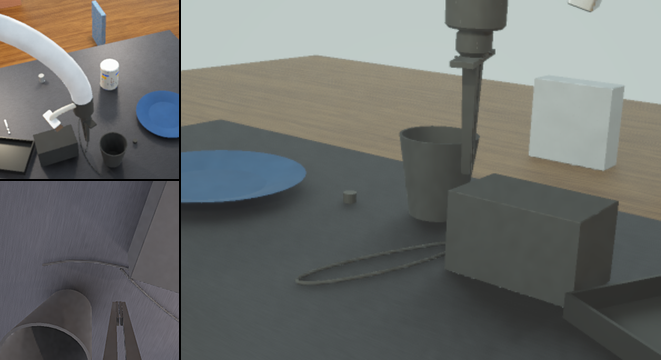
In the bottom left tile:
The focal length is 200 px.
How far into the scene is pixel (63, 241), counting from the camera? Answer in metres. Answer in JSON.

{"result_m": 0.251}

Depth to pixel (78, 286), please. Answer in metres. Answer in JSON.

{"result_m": 0.270}

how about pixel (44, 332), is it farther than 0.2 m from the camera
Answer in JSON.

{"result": true}

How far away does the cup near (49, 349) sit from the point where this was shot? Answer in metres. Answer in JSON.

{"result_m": 0.262}

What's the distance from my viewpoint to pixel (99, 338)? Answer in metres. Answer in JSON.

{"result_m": 0.296}

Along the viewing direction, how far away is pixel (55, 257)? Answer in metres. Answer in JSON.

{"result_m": 0.261}

